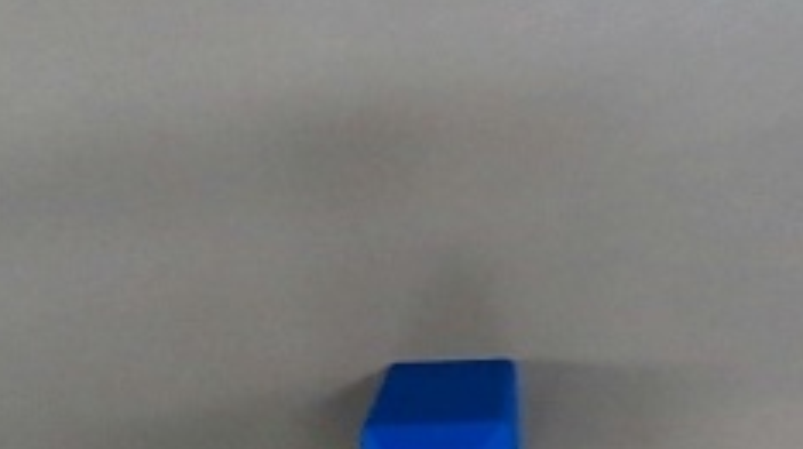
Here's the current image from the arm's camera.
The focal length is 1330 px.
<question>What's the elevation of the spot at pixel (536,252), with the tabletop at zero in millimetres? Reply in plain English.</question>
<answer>Its height is 0 mm.</answer>
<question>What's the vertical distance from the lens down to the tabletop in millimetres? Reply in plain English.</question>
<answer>It's 447 mm up.</answer>
